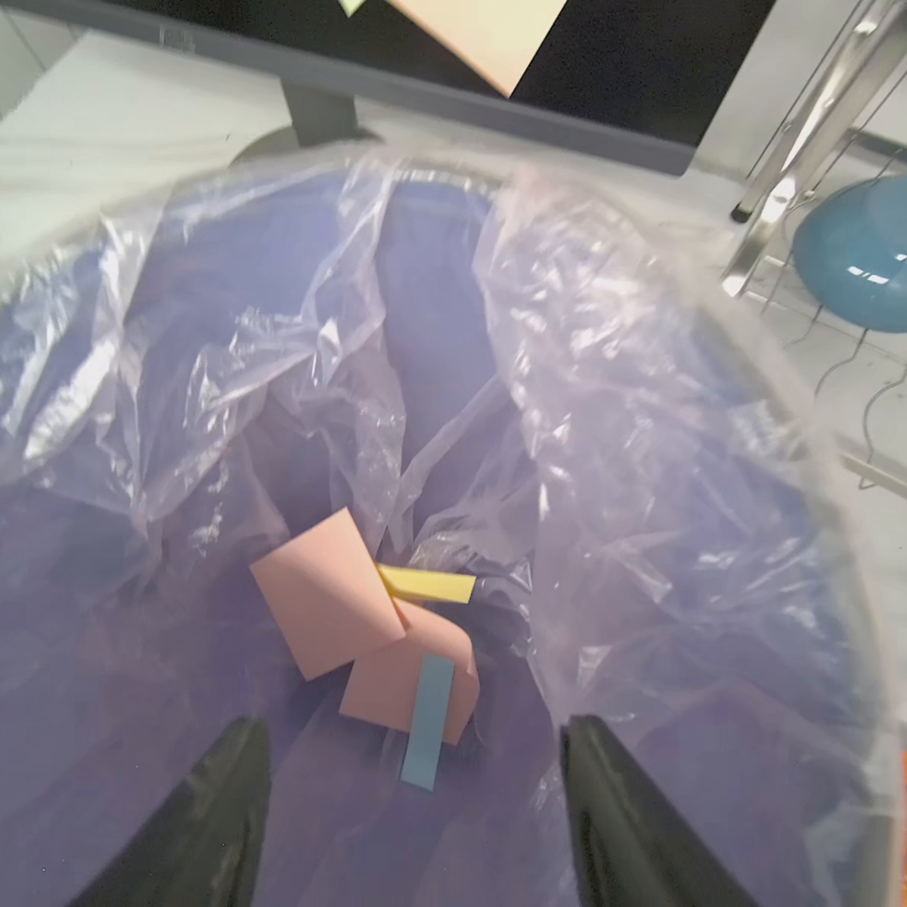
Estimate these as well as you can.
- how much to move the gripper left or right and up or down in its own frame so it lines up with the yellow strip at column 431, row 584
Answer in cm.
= right: 0.5, down: 10.1
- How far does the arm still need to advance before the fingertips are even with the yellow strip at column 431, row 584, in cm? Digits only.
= 16.2
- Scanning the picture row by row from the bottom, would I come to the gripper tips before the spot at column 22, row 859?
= no
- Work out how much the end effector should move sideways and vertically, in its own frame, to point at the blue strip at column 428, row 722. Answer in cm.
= right: 0.4, down: 15.7
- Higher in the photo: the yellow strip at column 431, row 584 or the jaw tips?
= the yellow strip at column 431, row 584
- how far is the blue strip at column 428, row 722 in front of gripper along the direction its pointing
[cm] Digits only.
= 12.3
